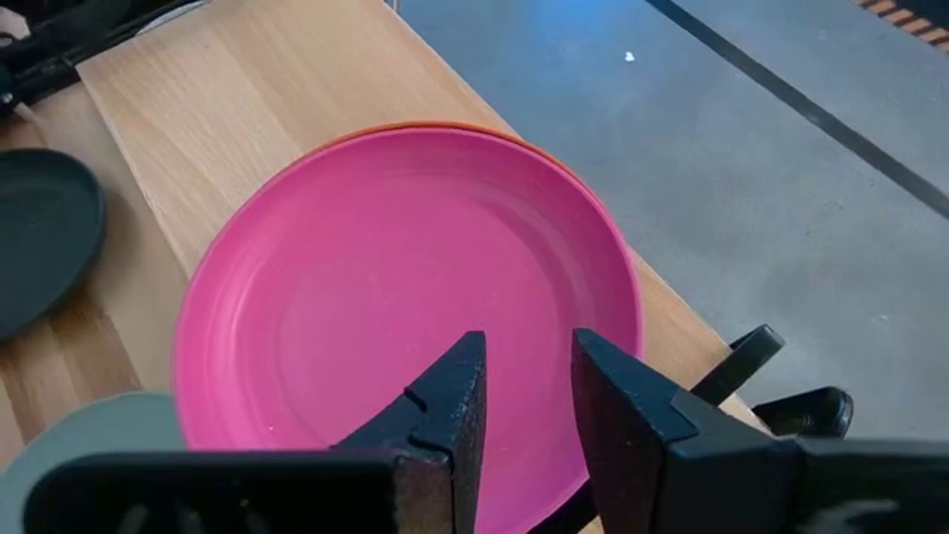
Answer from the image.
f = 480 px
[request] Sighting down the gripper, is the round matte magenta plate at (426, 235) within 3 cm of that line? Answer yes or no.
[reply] No.
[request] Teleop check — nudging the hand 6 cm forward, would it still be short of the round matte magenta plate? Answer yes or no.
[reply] Yes.
